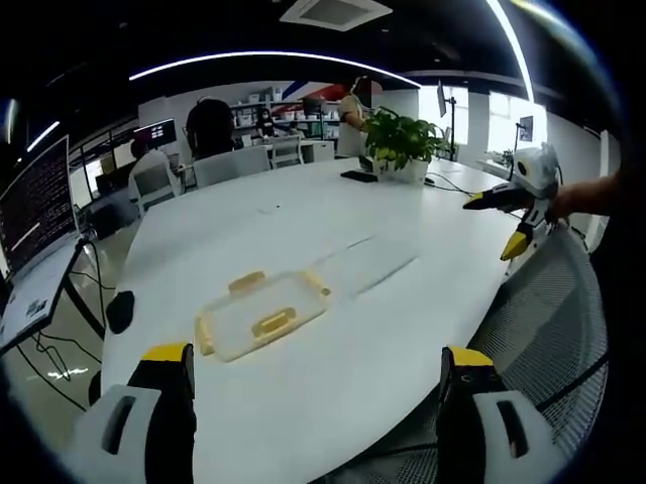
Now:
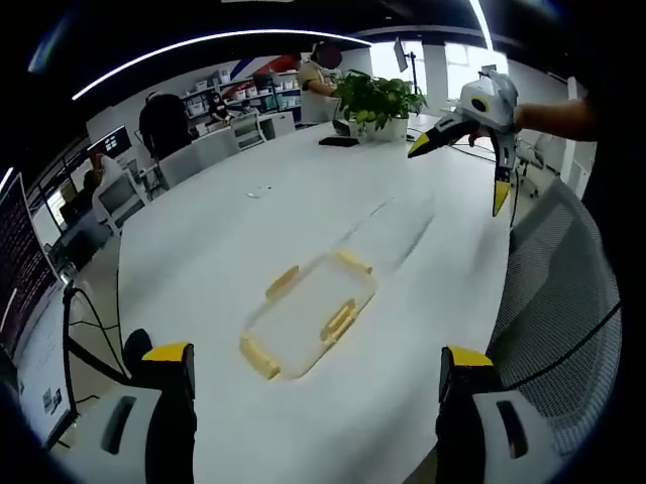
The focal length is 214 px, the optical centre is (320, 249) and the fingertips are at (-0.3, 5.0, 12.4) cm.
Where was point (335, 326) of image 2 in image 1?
[269, 326]
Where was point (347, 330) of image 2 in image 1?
[286, 335]
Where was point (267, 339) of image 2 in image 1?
[218, 325]
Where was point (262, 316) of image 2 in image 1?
[225, 307]
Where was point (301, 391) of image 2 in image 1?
[227, 373]
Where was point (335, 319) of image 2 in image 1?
[270, 320]
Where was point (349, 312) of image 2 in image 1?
[287, 319]
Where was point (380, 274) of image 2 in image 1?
[336, 297]
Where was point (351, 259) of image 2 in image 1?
[313, 279]
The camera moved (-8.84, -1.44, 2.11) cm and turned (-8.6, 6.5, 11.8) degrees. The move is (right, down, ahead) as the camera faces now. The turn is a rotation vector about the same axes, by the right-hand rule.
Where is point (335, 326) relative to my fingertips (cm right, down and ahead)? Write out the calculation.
In image 1: (269, 326)
Lens distortion: small
Without the rotation = (269, 326) rotated by (8.6, -6.5, -11.8) degrees = (259, 304)
Parallax in x = 259 - 335 = -76 px
Pixels from centre = 259 - 320 = -61 px
Depth = (focal length × move right - pixels from centre × move ahead) / parallax = (214 × (-8.84) - (-61) × 2.11) / (-76) = (-1891.76 - (-128.71)) / (-76) = -1763.05 / (-76) = 23.2 cm
Right of the camera ≈ 1.8 cm
Down from the camera ≈ 8.7 cm
From the fingertips = (right, down, depth) - fingertips = (1.8, 8.7, 23.2) - (-0.3, 5.0, 12.4) = (2.1, 3.7, 10.8) cm
Between the fingers? no
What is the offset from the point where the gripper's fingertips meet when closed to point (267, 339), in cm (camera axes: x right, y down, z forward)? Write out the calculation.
In image 1: (218, 325)
Lens distortion: too large to triangulate
Depth ≈ 24.6 cm
Right of the camera ≈ -6.6 cm
Down from the camera ≈ 11.3 cm
From the fingertips = (right, down, depth) - fingertips = (-6.6, 11.3, 24.6) - (-0.3, 5.0, 12.4) = (-6.3, 6.3, 12.2) cm
Between the fingers? no
